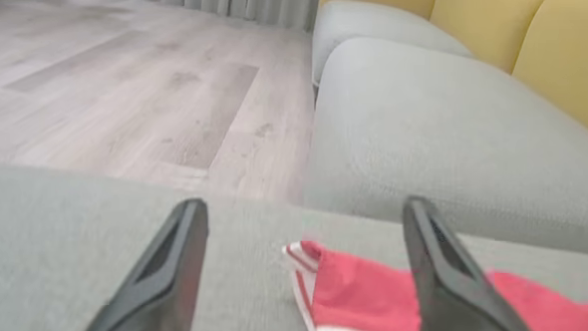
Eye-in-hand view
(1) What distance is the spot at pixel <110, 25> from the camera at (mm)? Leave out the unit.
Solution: 2558
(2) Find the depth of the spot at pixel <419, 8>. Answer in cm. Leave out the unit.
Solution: 263.8
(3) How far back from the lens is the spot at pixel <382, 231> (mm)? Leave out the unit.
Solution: 419
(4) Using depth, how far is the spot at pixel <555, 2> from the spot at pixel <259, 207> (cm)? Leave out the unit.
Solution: 136.3
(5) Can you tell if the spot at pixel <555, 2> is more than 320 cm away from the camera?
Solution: no
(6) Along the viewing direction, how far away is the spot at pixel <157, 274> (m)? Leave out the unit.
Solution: 0.082
